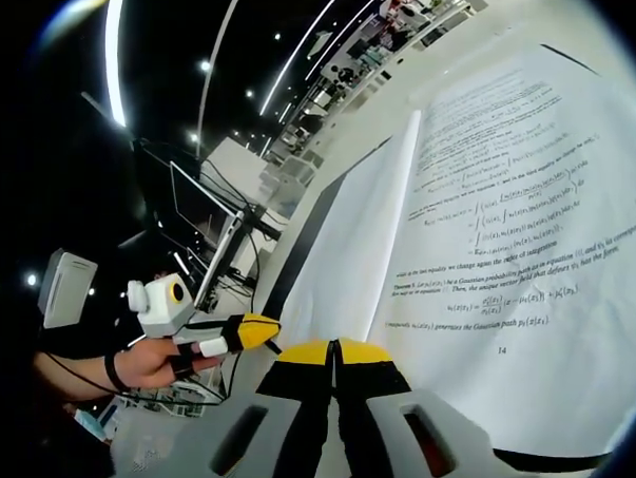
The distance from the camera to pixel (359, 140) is 47 cm.
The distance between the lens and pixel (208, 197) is 52 cm.
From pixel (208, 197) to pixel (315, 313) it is 47 cm.
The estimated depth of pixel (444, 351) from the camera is 7 cm.
